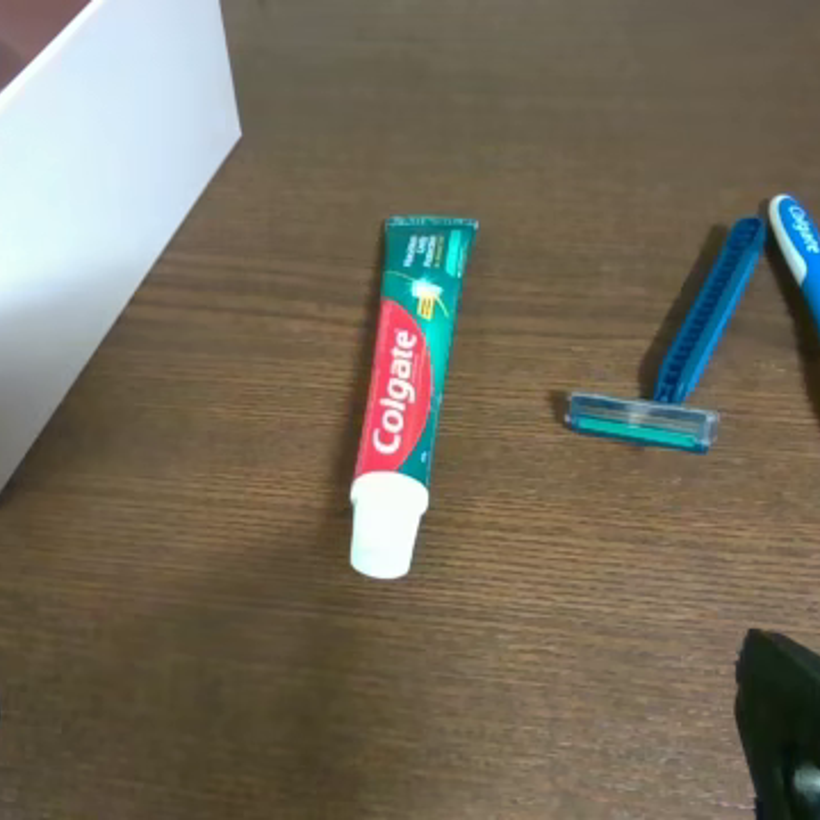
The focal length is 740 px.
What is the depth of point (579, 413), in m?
0.225
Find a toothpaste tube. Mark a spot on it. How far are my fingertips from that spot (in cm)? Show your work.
Where the fingertips would meet: at (344, 678), depth ≈ 9.5 cm
Toothpaste tube: at (427, 240), depth ≈ 26.0 cm
Forward = object depth - fingertip depth = 26.0 - 9.5 = 16.5 cm
Right of the fingertips ≈ 2.9 cm
Down from the fingertips ≈ -9.3 cm
Distance = √(forward² + right² + down²) = √(16.5² + 2.9² + (-9.3)²) = 19.2 cm
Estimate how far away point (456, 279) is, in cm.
25.0
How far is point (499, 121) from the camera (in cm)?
32.1
